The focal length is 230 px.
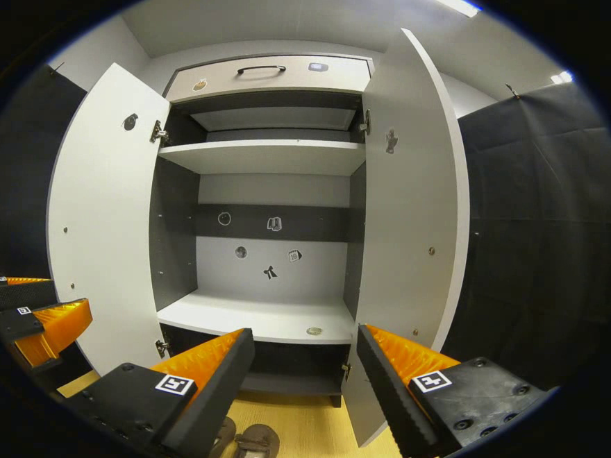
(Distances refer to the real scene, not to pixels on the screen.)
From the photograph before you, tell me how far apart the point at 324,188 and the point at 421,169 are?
515 mm

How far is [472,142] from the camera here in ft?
2.68

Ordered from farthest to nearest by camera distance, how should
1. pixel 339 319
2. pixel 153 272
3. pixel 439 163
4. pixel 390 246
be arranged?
pixel 339 319 > pixel 153 272 > pixel 390 246 > pixel 439 163

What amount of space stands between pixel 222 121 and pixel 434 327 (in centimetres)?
72.8

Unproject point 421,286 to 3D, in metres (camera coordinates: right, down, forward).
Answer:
(0.116, 0.065, 0.193)

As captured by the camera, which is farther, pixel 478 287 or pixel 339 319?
pixel 478 287

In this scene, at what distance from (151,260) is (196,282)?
0.29 m

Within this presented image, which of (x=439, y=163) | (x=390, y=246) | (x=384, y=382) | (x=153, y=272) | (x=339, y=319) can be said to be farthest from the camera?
(x=339, y=319)

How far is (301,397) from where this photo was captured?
1.573ft

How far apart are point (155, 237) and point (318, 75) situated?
57.3cm

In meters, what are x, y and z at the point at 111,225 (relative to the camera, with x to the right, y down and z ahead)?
(-0.341, -0.009, 0.281)

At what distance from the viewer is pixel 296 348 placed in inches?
24.89

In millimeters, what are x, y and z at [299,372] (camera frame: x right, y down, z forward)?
(-14, 449, 492)

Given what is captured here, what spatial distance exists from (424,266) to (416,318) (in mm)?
61

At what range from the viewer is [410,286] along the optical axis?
0.706ft

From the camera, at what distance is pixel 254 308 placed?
572mm

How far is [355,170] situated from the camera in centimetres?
59.5

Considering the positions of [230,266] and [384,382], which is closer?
[384,382]

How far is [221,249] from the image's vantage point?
0.70 m

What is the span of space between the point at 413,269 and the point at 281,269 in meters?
0.54

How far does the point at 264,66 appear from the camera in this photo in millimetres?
378

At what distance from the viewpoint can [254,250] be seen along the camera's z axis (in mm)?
702

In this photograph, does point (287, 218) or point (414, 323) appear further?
point (287, 218)
